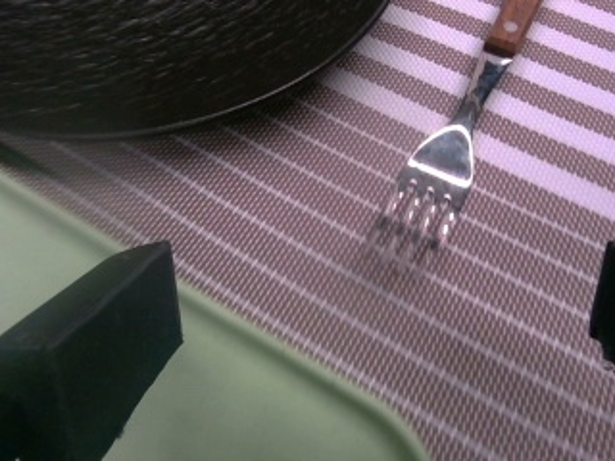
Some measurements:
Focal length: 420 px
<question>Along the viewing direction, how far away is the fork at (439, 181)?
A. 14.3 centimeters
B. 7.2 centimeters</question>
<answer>A.</answer>
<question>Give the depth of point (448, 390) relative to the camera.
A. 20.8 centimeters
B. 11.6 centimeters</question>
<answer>B.</answer>
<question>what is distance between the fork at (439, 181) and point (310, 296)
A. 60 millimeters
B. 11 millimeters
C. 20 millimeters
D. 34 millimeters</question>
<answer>A.</answer>
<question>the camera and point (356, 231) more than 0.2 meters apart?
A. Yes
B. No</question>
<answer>B.</answer>
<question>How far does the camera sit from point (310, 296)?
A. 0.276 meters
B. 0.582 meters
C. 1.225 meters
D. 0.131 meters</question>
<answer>D.</answer>
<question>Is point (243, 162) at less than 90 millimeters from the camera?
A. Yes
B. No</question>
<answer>B.</answer>
